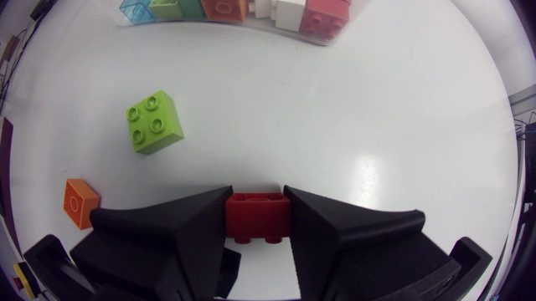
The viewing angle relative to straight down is 7°.
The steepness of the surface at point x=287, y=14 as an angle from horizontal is 87°.
